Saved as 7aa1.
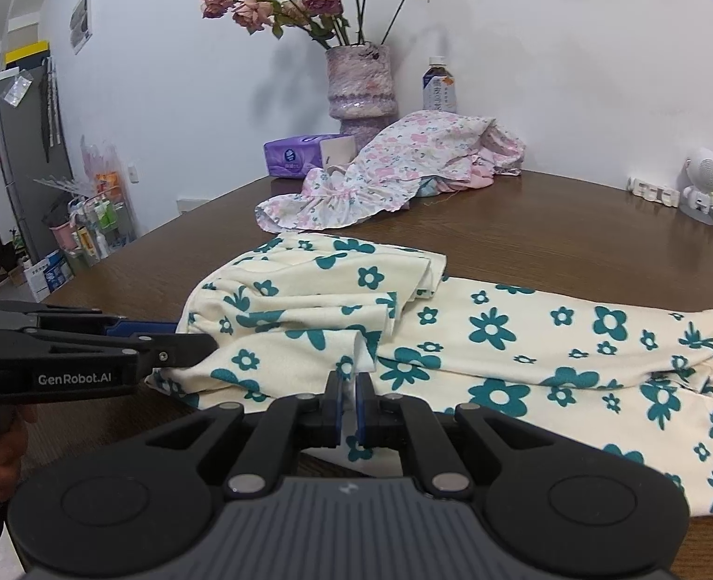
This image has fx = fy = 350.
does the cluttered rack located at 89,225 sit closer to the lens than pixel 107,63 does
No
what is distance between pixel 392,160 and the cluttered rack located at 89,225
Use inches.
65.0
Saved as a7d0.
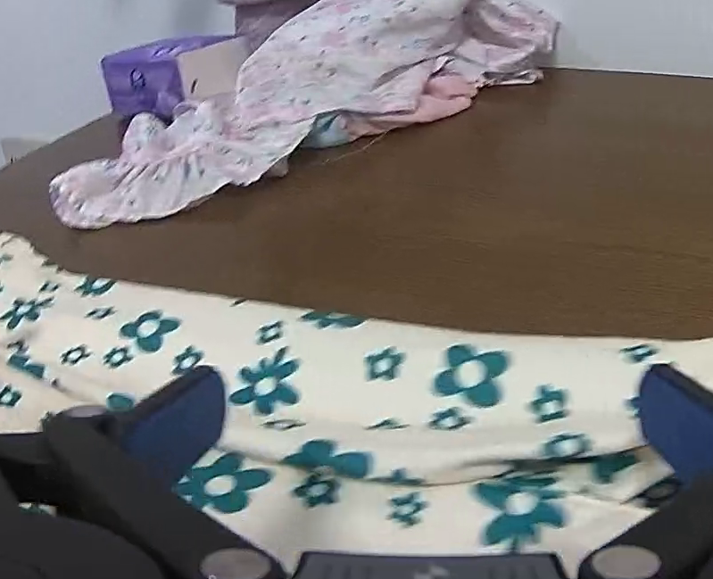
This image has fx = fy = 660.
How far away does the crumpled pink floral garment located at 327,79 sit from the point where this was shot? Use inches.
20.5
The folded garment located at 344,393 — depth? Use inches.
9.8
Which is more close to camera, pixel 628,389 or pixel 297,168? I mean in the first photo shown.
pixel 628,389
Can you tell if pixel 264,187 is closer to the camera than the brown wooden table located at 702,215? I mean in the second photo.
No
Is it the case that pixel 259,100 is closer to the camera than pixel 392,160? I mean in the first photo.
No
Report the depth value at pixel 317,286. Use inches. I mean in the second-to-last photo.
7.8
